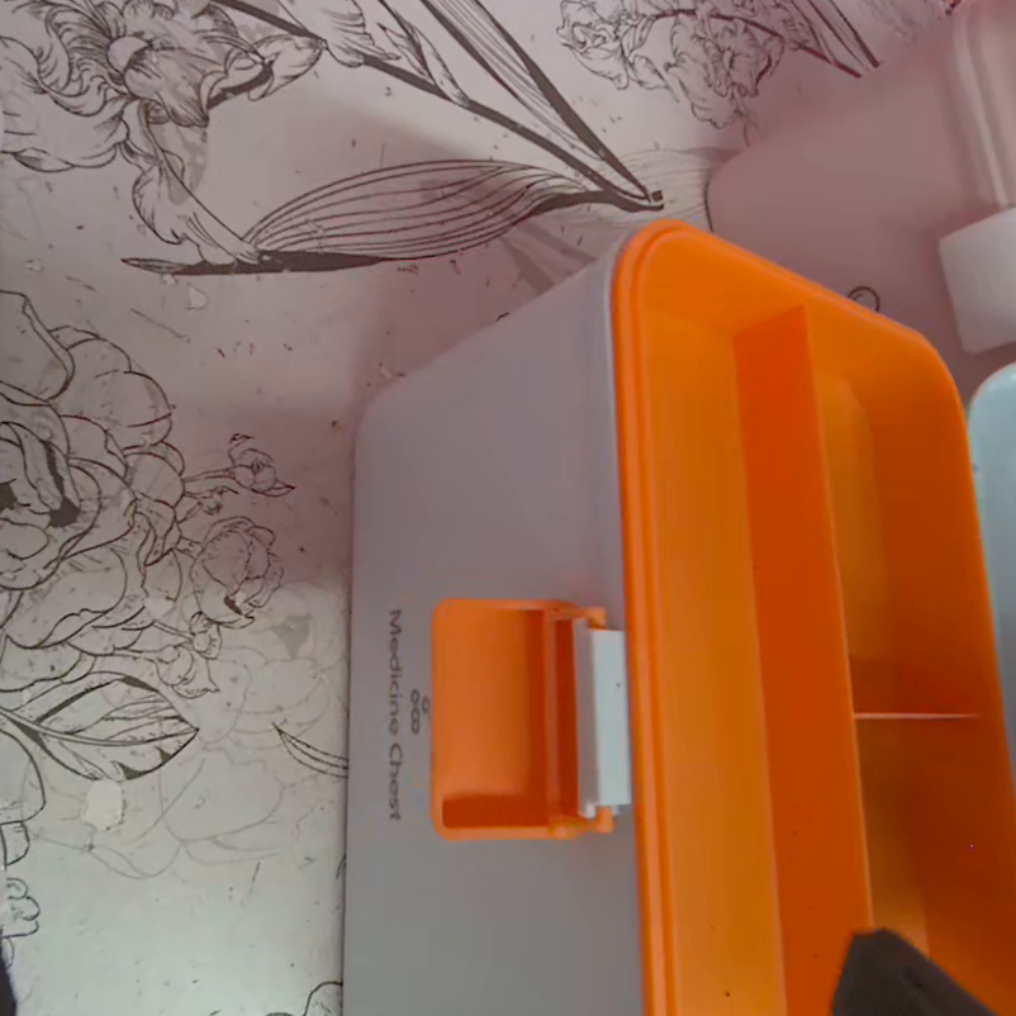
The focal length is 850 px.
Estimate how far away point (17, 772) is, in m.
0.222
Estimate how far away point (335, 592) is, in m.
0.282
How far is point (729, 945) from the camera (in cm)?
20.8
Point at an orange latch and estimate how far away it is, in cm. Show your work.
Pixel: (507, 645)
Endpoints: (432, 718), (579, 718)
Apparent size = 579 − 432 = 147 px
Actual size ≈ 3.0 cm
Distance from the camera = focal length × actual size ÷ apparent size = 850 × 3.0 ÷ 147 = 17.3 cm
